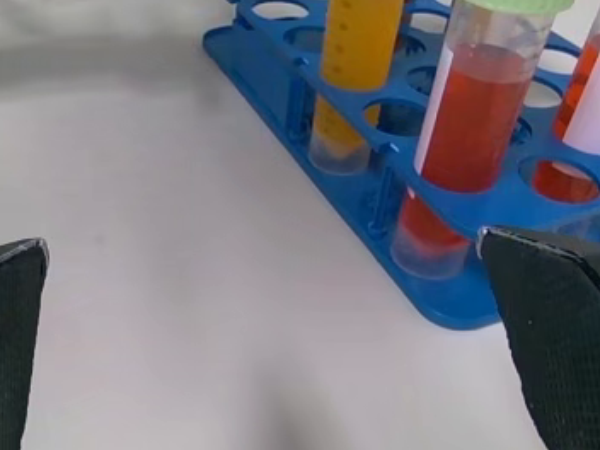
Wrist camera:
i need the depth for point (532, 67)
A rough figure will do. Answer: 21 centimetres
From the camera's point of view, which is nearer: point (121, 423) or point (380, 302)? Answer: Point (121, 423)
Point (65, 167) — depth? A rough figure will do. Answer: 29 centimetres
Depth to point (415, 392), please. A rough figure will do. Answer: 22 centimetres
